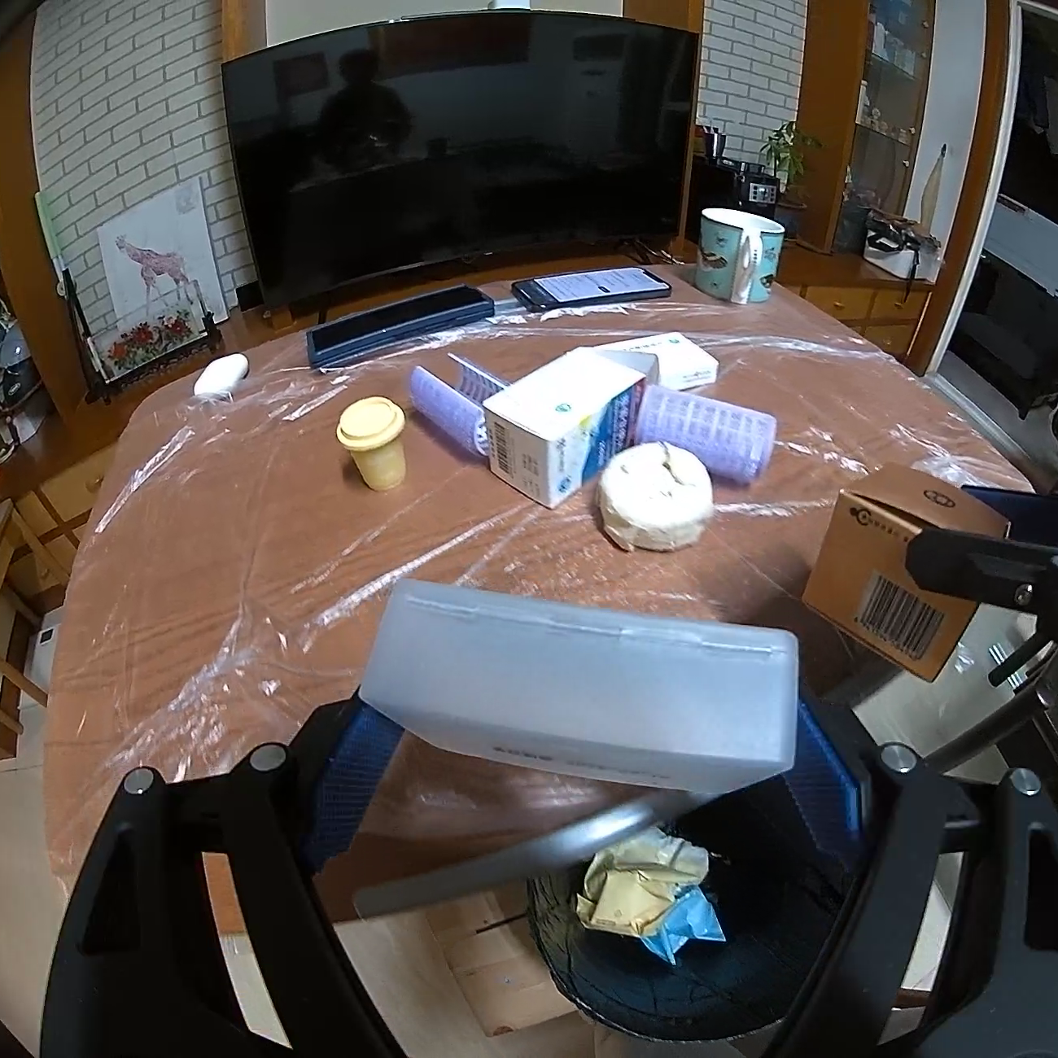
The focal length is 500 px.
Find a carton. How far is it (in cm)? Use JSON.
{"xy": [555, 427], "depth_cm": 22.2}
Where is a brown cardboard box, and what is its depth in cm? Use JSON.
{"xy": [863, 589], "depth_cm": 14.0}
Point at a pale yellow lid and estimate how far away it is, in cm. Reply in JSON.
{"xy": [370, 424], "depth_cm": 22.9}
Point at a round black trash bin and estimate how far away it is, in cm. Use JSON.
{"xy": [772, 890], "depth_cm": 33.1}
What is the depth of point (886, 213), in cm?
158.3
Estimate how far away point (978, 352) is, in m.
2.06
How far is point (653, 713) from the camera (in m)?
0.08
